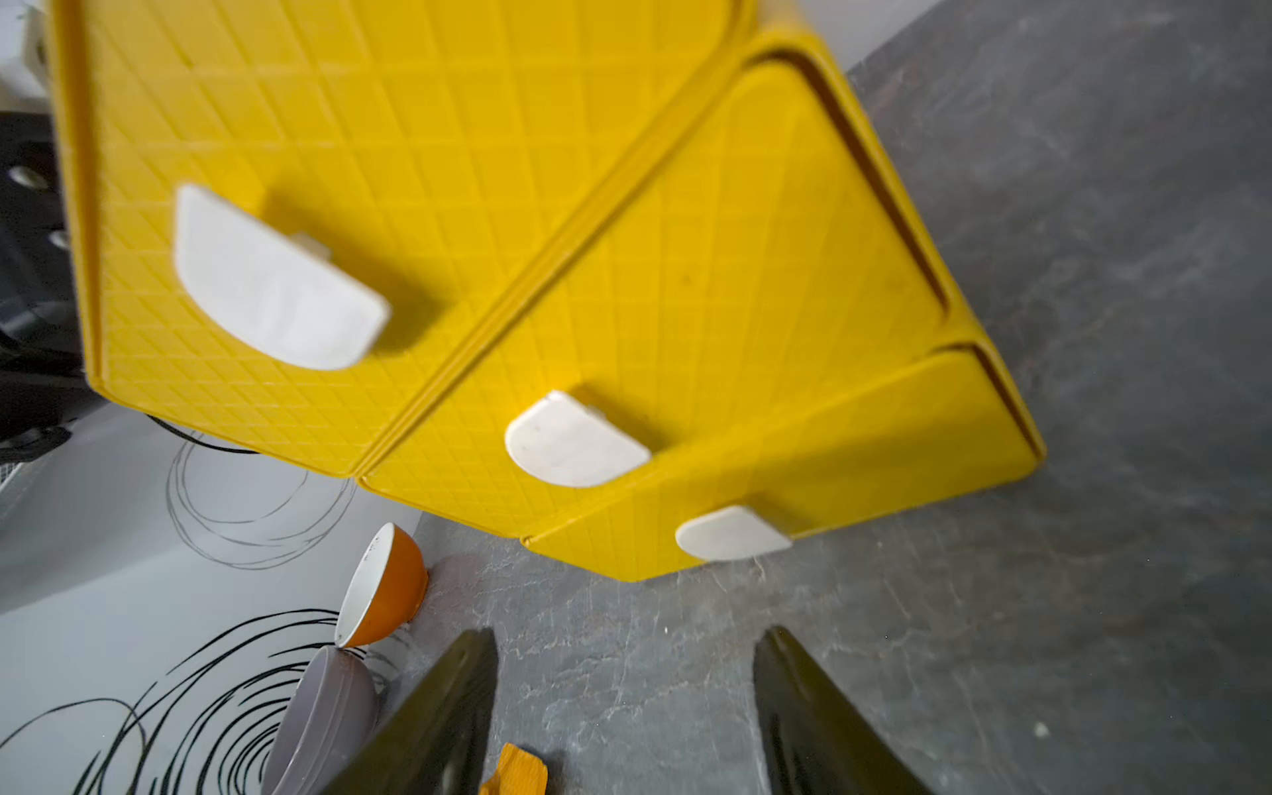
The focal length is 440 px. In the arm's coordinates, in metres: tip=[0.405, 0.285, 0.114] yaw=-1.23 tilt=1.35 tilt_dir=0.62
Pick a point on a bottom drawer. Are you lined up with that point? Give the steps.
Bottom drawer: at (921, 440)
Where the gripper would land, going straight down: (869, 717)
Offset right in the image ≈ 0.058 m
Offset up in the image ≈ 0.049 m
Image right, in the arm's axes = (cos(yaw), sin(yaw)) = (cos(-1.23), sin(-1.23)) = (0.334, -0.942)
Image up, in the arm's axes = (-sin(yaw), cos(yaw)) = (0.942, 0.334)
Move = offset right * image right + offset up * image up = 0.058 * (0.334, -0.942) + 0.049 * (0.942, 0.334) = (0.066, -0.038) m
Target = tip + move = (0.405, 0.285) + (0.066, -0.038) = (0.471, 0.247) m
Distance to move = sqrt(0.066^2 + (-0.038)^2) = 0.076 m
Lined up (within 0.02 m)? 0.076 >= 0.02, so no
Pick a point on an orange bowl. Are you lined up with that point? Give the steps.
Orange bowl: at (391, 578)
Where the gripper would land, going straight down: (869, 717)
Offset right in the image ≈ -0.399 m
Offset up in the image ≈ 0.146 m
Image right, in the arm's axes = (cos(yaw), sin(yaw)) = (cos(-1.23), sin(-1.23)) = (0.334, -0.942)
Image up, in the arm's axes = (-sin(yaw), cos(yaw)) = (0.942, 0.334)
Move = offset right * image right + offset up * image up = -0.399 * (0.334, -0.942) + 0.146 * (0.942, 0.334) = (0.004, 0.425) m
Target = tip + move = (0.405, 0.285) + (0.004, 0.425) = (0.409, 0.710) m
Distance to move = sqrt(0.004^2 + 0.425^2) = 0.425 m
Lined up (within 0.02 m)? 0.425 >= 0.02, so no
